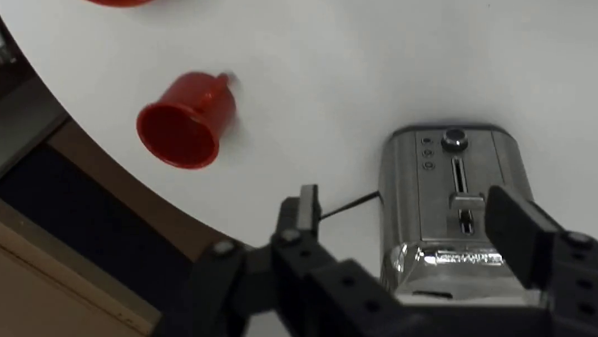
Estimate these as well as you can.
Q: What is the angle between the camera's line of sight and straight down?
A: about 43 deg
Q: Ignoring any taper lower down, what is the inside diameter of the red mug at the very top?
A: about 8 cm
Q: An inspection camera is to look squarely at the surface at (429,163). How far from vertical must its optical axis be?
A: about 81 deg
